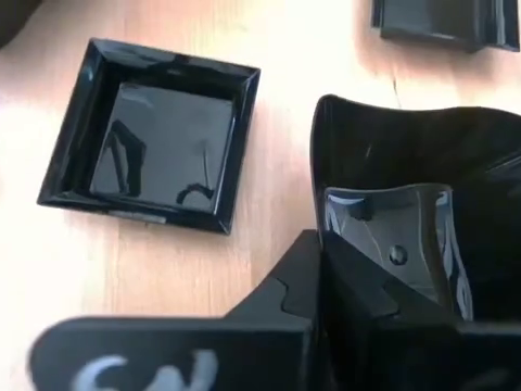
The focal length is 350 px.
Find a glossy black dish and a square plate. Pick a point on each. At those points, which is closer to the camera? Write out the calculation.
Glossy black dish: at (472, 25), depth ~ 15.6 cm
Square plate: at (149, 153), depth ~ 12.9 cm
Depths: 12.9 < 15.6
Closer: square plate
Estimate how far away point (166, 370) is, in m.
0.04
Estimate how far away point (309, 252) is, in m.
0.09
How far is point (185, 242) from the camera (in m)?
0.13
